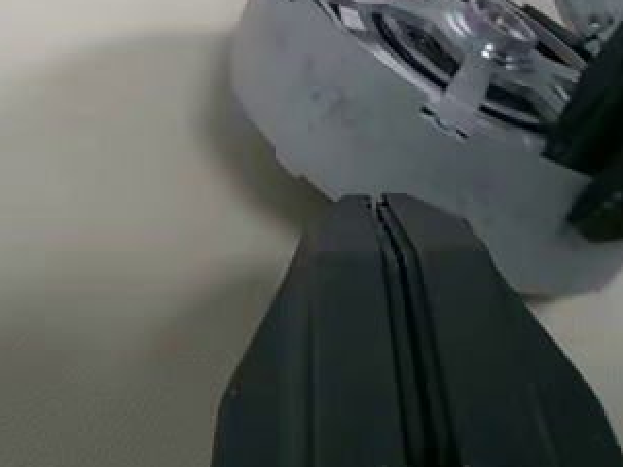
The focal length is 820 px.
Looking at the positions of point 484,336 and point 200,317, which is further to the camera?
point 200,317

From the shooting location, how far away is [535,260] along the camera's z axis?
0.441 ft

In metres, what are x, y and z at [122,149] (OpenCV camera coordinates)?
(-0.035, -0.016, 0.150)

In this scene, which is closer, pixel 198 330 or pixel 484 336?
pixel 484 336

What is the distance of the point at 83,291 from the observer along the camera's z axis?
0.126 metres

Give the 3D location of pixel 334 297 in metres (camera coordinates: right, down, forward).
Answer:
(0.002, 0.005, 0.070)

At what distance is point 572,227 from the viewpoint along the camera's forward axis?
0.428ft

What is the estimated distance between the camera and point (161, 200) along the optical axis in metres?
0.144

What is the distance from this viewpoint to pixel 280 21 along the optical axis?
0.136m

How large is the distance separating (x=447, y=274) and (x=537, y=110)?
0.261 ft

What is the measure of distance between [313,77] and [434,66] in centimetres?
2.1

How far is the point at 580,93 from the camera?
0.418 ft

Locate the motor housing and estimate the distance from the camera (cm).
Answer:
(352, 101), 12.8 cm

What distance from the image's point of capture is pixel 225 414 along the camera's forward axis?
66mm

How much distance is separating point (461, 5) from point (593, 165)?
53mm

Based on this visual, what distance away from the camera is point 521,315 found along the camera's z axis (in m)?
0.072

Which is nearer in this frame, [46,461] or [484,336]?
[484,336]
